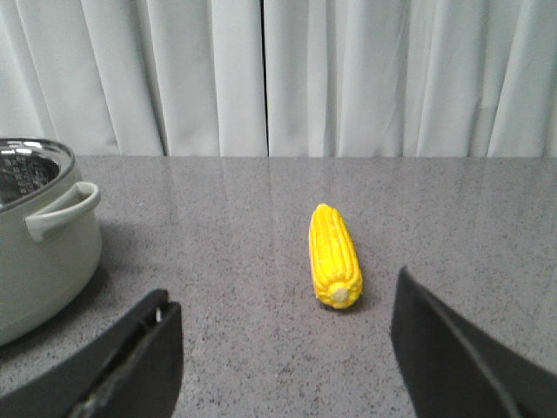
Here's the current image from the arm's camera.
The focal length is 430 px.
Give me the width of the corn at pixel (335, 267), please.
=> 0.045 meters
